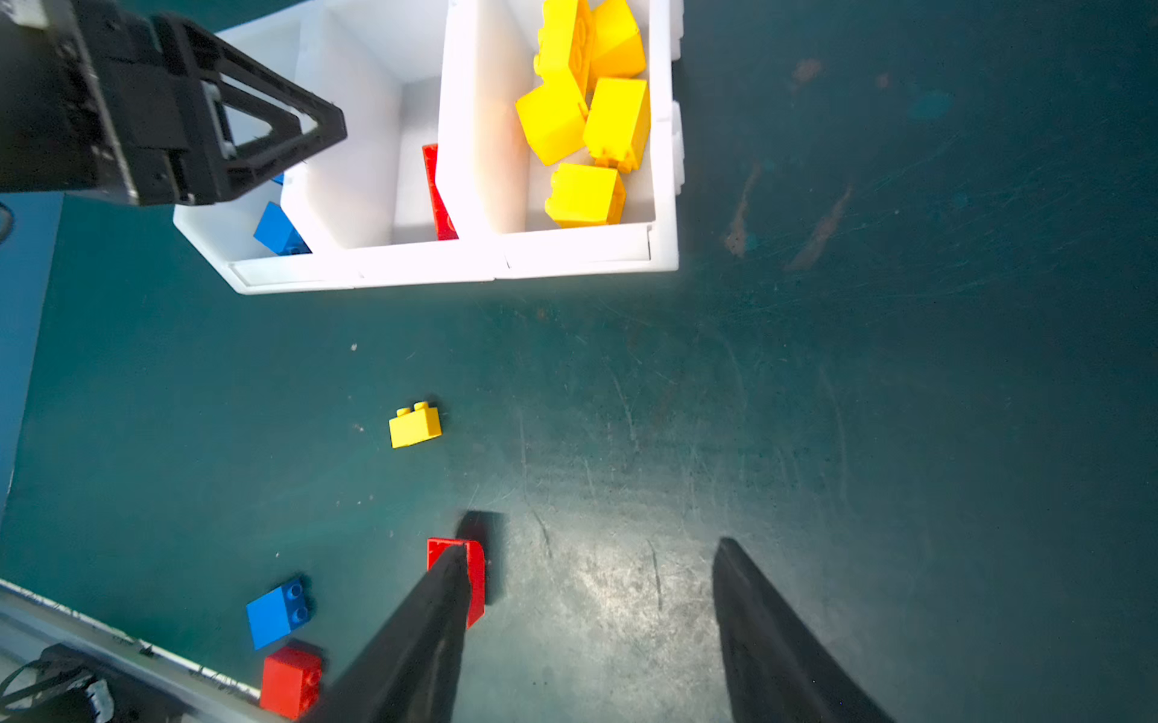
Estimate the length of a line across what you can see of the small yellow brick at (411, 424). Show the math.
True span: about 3.7 cm
Opposite edges: (389, 431), (438, 416)
Span in pixels = sqrt((438 - 389)^2 + (431 - 416)^2) = 51 px
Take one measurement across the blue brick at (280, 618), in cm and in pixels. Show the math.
True span: about 3.4 cm
Opposite edges: (267, 593), (289, 635)
Span in pixels = sqrt((289 - 267)^2 + (635 - 593)^2) = 47 px
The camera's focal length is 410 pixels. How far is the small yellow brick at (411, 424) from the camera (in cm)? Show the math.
Distance = focal length * true span / span in pixels = 410 * 3.7 / 51 = 29.7 cm
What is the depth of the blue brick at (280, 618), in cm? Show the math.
Distance = focal length * true span / span in pixels = 410 * 3.4 / 47 = 29.7 cm
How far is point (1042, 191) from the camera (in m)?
0.207
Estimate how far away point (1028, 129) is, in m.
0.212
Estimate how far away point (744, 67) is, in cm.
26.1
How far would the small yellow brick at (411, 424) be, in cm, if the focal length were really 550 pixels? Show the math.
Distance = focal length * true span / span in pixels = 550 * 3.7 / 51 = 39.9 cm
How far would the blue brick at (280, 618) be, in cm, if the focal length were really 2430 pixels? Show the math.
Distance = focal length * true span / span in pixels = 2430 * 3.4 / 47 = 175.8 cm
